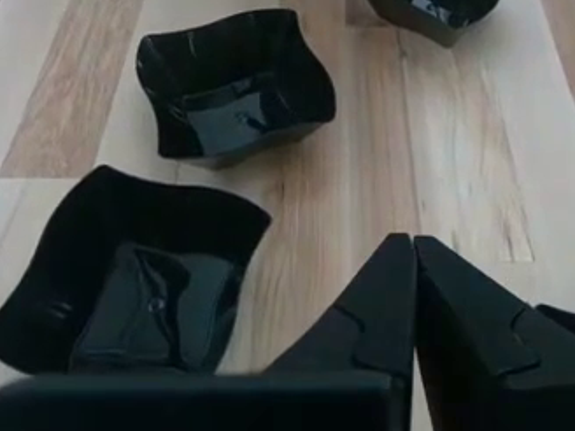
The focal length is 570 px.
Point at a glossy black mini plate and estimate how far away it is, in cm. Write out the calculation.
Position in the image: (235, 79)
Opposite edges: (155, 109), (324, 67)
Apparent span = √((324 − 155)² + (109 − 67)²) = 174 px
Actual span ≈ 9.2 cm
Depth = focal length × actual span / apparent span = 570 × 9.2 / 174 = 30.1 cm
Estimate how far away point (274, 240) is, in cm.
27.2
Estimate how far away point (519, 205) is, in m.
0.290
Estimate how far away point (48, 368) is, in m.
0.222
